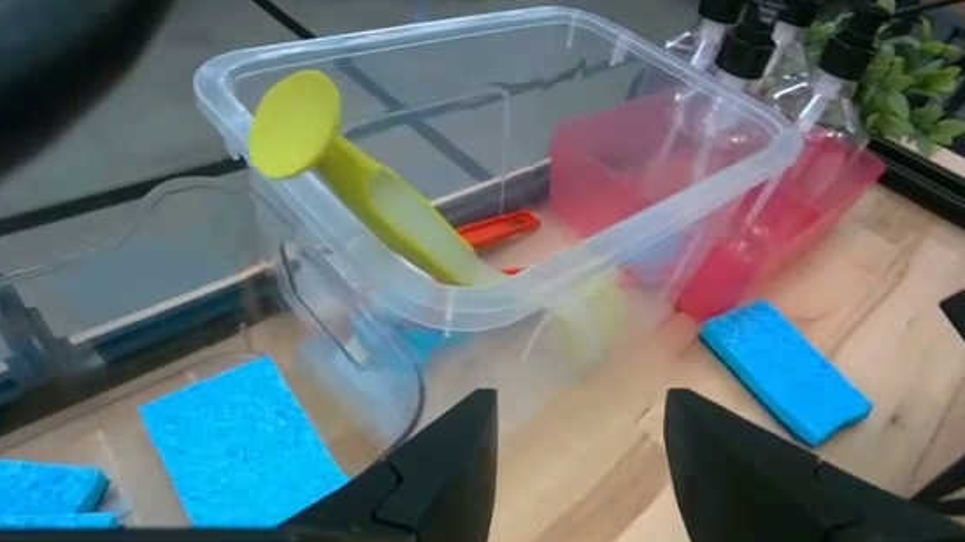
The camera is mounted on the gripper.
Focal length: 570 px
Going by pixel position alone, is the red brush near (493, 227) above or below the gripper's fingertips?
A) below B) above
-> B)
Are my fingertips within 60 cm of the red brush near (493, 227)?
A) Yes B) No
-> A)
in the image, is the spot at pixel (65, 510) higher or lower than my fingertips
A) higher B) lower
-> B)
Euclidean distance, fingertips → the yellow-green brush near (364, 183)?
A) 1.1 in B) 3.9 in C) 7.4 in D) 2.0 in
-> B)
